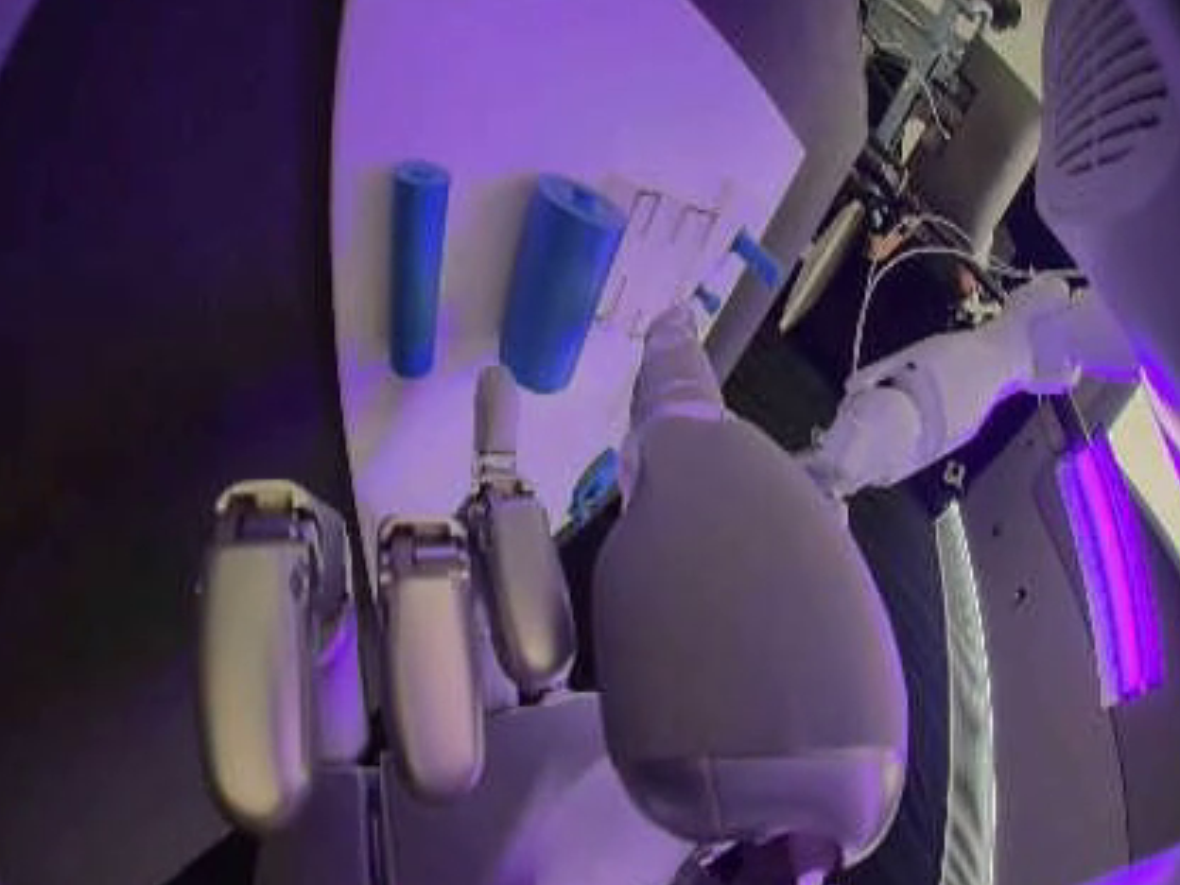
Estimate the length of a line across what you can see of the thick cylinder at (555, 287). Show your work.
Physical size ~ 3.0 cm
Opposite edges: (512, 273), (598, 302)
Size in pixels = sqrt((598 - 512)**2 + (302 - 273)**2) = 91 px
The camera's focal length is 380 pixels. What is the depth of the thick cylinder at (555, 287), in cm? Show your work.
Distance = focal length * physical size / size in pixels = 380 * 3.0 / 91 = 12.5 cm
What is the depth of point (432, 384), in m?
0.136
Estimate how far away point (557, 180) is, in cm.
11.3
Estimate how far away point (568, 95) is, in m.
0.097
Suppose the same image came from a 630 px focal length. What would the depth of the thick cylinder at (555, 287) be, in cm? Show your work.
Distance = focal length * physical size / size in pixels = 630 * 3.0 / 91 = 20.8 cm
